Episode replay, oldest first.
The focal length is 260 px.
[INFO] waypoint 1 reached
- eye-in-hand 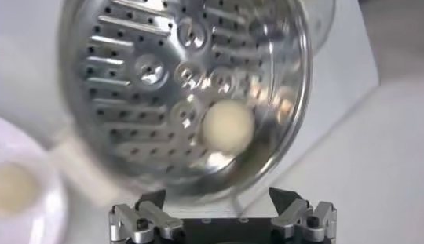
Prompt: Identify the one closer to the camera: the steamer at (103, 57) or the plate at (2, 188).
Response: steamer

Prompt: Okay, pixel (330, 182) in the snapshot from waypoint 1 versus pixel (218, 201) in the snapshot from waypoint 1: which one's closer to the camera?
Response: pixel (218, 201) in the snapshot from waypoint 1

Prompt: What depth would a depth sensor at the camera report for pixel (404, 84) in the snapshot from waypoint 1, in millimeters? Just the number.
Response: 721

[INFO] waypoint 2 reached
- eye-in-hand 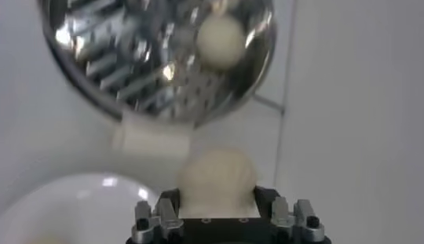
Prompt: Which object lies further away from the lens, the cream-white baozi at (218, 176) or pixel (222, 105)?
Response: pixel (222, 105)

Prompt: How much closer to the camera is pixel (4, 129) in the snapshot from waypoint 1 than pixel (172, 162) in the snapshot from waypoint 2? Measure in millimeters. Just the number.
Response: 148

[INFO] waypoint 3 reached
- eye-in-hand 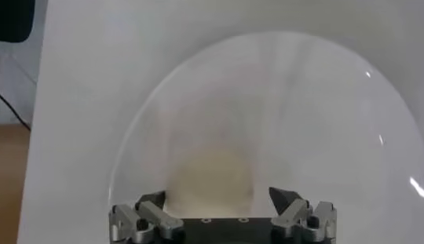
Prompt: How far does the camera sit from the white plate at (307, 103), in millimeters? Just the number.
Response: 255

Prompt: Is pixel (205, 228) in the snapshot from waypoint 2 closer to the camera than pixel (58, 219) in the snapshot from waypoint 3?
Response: Yes

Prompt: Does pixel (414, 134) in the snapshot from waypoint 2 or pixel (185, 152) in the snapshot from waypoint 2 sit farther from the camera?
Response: pixel (414, 134) in the snapshot from waypoint 2

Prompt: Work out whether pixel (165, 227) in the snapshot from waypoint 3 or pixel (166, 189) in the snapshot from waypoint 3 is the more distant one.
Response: pixel (166, 189) in the snapshot from waypoint 3

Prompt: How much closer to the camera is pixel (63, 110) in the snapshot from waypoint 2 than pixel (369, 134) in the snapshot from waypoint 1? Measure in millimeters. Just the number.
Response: 187

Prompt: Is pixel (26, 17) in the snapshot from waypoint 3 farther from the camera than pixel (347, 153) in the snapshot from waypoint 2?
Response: Yes

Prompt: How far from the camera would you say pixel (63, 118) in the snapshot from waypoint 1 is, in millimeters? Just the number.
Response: 412

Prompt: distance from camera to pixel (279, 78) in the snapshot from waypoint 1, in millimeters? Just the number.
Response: 389

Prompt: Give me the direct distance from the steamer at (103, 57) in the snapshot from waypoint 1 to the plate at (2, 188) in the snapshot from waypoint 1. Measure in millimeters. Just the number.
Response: 272

